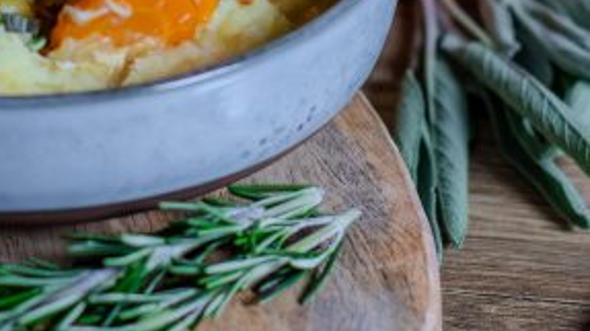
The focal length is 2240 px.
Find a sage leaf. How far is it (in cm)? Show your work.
Position in the image: (451, 151)
Edges: (443, 56), (457, 247)
Size in the image = √((457 − 443)² + (247 − 56)²) = 192 px
True size ≈ 4.9 cm
Depth = focal length × true size ÷ size in the image = 2240 × 4.9 ÷ 192 = 57.2 cm
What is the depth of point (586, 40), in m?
0.609
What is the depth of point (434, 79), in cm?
59.9
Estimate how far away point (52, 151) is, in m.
0.480
